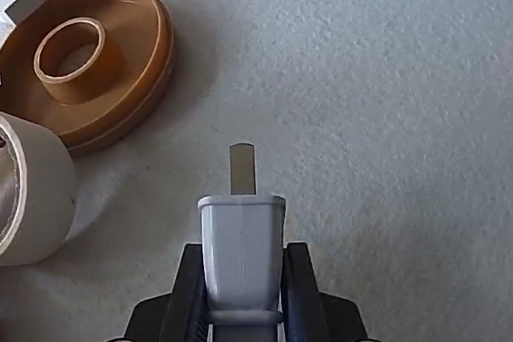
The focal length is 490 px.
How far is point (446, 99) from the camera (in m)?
0.17
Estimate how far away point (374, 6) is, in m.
0.19
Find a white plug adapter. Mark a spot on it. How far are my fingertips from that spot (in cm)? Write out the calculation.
Where the fingertips would meet: at (251, 267), depth ≈ 12.9 cm
White plug adapter: at (242, 248), depth ≈ 9.3 cm
Forward = object depth − fingertip depth = 9.3 − 12.9 = -3.6 cm
Right of the fingertips ≈ -0.2 cm
Down from the fingertips ≈ -1.4 cm
Total distance = √(forward² + right² + down²) = √((-3.6)² + (-0.2)² + (-1.4)²) = 3.9 cm
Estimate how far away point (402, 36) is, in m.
0.18
